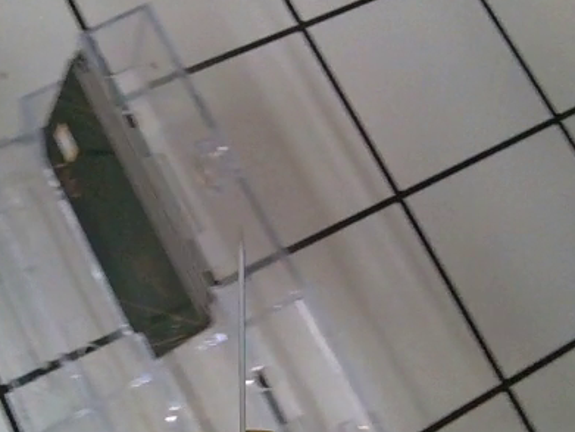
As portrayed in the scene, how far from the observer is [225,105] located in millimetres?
280

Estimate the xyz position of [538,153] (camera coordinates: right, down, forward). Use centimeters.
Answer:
(12.6, -3.1, 31.0)

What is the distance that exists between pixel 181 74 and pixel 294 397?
0.522ft

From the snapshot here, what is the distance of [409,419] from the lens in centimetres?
25.8

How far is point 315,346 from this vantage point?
0.844 feet

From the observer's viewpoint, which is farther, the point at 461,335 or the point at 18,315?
the point at 461,335

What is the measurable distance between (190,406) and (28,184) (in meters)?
0.121

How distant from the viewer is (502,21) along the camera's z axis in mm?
327

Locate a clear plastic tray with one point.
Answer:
[174, 413]

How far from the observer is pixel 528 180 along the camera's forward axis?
0.304 meters

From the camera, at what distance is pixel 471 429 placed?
263 mm

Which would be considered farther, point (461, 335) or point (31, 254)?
point (461, 335)

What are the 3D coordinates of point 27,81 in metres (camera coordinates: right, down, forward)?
(-0.121, -0.063, 0.262)

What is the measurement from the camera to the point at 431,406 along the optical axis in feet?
0.858

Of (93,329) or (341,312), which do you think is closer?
(93,329)

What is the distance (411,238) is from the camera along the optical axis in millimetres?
282

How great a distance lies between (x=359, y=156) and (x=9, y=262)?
0.552 feet

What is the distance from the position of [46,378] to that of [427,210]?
190mm
